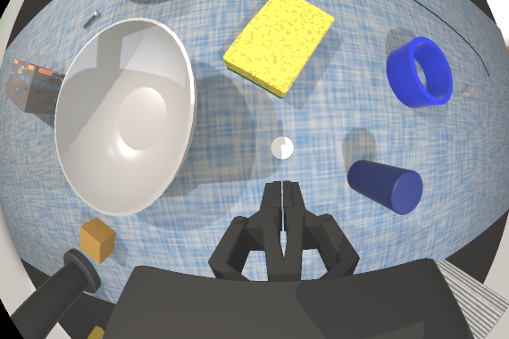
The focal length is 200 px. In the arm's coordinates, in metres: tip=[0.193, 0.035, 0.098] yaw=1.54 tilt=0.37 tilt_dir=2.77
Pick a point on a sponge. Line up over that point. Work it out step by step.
Sponge: pixel (278, 42)
Where the gripper would land: (272, 173)
Offset right in the picture ≈ 0.005 m
Offset up in the picture ≈ 0.134 m
Picture right, in the arm's axes = (cos(yaw), sin(yaw)) = (cos(1.54), sin(1.54)) = (0.031, 1.000)
Picture up, in the arm's axes = (-sin(yaw), cos(yaw)) = (-1.000, 0.031)
Move = offset right * picture right + offset up * picture up = 0.005 * (0.031, 1.000) + 0.134 * (-1.000, 0.031) = (-0.134, 0.009) m
Goal = tip + move = (0.193, 0.035) + (-0.134, 0.009) = (0.059, 0.044) m
Length of the move = sqrt((-0.134)^2 + 0.009^2) = 0.134 m
Lined up already (within 0.02 m)? 0.134 >= 0.02, so no
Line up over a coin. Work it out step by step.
Coin: pixel (282, 147)
Where the gripper would land: (272, 173)
Offset right in the picture ≈ 0.011 m
Offset up in the picture ≈ 0.028 m
Picture right, in the arm's axes = (cos(yaw), sin(yaw)) = (cos(1.54), sin(1.54)) = (0.031, 1.000)
Picture up, in the arm's axes = (-sin(yaw), cos(yaw)) = (-1.000, 0.031)
Move = offset right * picture right + offset up * picture up = 0.011 * (0.031, 1.000) + 0.028 * (-1.000, 0.031) = (-0.028, 0.012) m
Goal = tip + move = (0.193, 0.035) + (-0.028, 0.012) = (0.165, 0.047) m
Length of the move = sqrt((-0.028)^2 + 0.012^2) = 0.030 m
Lined up already (within 0.02 m)? 0.030 >= 0.02, so no
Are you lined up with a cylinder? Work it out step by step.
Cylinder: pixel (387, 185)
Where the gripper would land: (272, 173)
Offset right in the picture ≈ 0.089 m
Offset up in the picture ≈ -0.001 m
Picture right, in the arm's axes = (cos(yaw), sin(yaw)) = (cos(1.54), sin(1.54)) = (0.031, 1.000)
Picture up, in the arm's axes = (-sin(yaw), cos(yaw)) = (-1.000, 0.031)
Move = offset right * picture right + offset up * picture up = 0.089 * (0.031, 1.000) + (-0.001) * (-1.000, 0.031) = (0.004, 0.089) m
Goal = tip + move = (0.193, 0.035) + (0.004, 0.089) = (0.197, 0.124) m
Length of the move = sqrt(0.004^2 + 0.089^2) = 0.089 m
Lined up (within 0.02 m)? 0.089 >= 0.02, so no
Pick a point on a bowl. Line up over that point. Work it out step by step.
Bowl: pixel (126, 116)
Where the gripper would land: (272, 173)
Offset right in the picture ≈ -0.175 m
Offset up in the picture ≈ 0.074 m
Picture right, in the arm's axes = (cos(yaw), sin(yaw)) = (cos(1.54), sin(1.54)) = (0.031, 1.000)
Picture up, in the arm's axes = (-sin(yaw), cos(yaw)) = (-1.000, 0.031)
Move = offset right * picture right + offset up * picture up = -0.175 * (0.031, 1.000) + 0.074 * (-1.000, 0.031) = (-0.079, -0.173) m
Goal = tip + move = (0.193, 0.035) + (-0.079, -0.173) = (0.114, -0.138) m
Length of the move = sqrt((-0.079)^2 + (-0.173)^2) = 0.190 m
Lined up already (within 0.02 m)? 0.190 >= 0.02, so no
